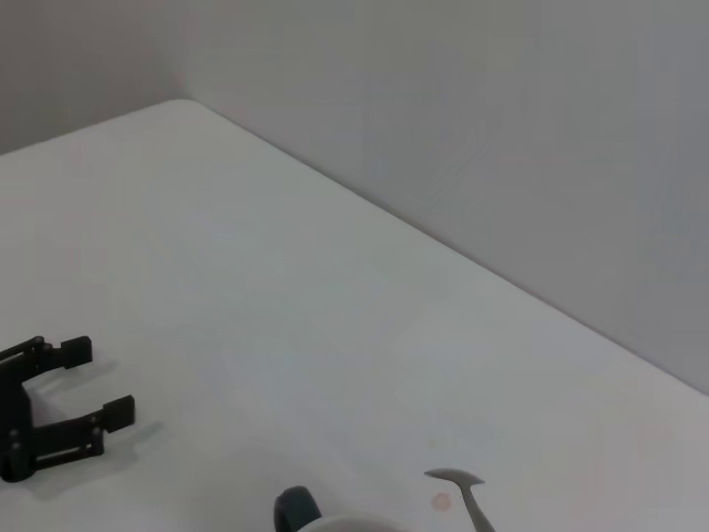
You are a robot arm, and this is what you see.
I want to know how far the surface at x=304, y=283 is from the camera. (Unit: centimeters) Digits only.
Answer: 55.0
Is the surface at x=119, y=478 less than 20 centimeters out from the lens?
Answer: no
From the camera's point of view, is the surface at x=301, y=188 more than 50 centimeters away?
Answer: yes
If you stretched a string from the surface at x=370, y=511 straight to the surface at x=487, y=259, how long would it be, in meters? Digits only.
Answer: 0.250
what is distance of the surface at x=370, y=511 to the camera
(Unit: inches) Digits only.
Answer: 15.8
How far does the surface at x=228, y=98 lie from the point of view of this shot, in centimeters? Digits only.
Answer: 72.5
